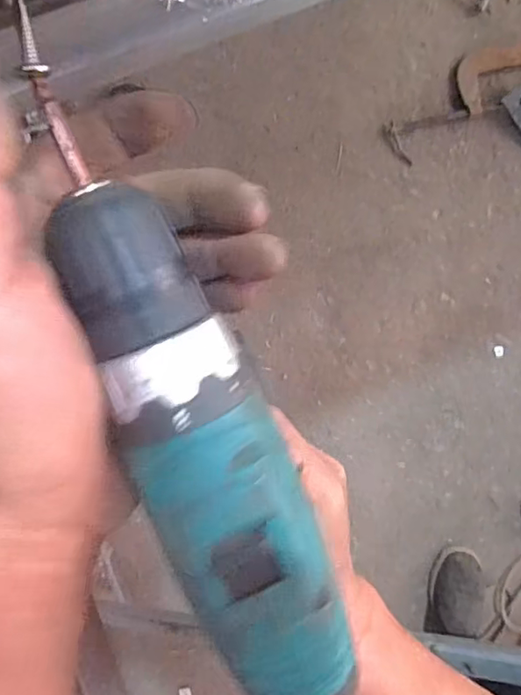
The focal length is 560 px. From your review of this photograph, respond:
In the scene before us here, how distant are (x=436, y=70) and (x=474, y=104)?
0.306 ft

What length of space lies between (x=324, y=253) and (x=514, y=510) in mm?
663

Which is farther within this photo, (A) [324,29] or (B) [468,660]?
(A) [324,29]

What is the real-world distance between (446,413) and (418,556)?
0.972ft

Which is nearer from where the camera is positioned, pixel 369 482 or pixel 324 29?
pixel 324 29

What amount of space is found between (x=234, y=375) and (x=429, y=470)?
1.031 m

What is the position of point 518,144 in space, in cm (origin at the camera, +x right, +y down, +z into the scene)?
(47.8, -37.6, 101.9)

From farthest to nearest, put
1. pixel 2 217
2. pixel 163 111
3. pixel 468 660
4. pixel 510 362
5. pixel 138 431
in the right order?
pixel 510 362
pixel 468 660
pixel 163 111
pixel 138 431
pixel 2 217

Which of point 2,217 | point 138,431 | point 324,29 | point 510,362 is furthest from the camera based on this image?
point 510,362

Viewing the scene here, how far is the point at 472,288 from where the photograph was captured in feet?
3.439

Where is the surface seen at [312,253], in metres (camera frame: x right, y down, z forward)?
(0.096, -0.173, 1.022)

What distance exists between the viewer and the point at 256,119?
989 millimetres

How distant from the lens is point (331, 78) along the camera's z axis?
97.6cm

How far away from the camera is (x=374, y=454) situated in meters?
1.095

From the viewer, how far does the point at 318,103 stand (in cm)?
98.5

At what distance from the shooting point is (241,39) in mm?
962

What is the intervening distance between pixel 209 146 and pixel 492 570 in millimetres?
1010

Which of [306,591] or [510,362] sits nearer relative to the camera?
[306,591]

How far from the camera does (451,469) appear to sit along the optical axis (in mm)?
1116

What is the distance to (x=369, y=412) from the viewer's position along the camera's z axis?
3.557 ft

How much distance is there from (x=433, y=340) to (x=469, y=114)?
1.373 ft

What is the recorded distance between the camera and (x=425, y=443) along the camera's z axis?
3.612 ft

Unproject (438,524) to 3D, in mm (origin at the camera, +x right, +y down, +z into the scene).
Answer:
(361, 359, 1125)
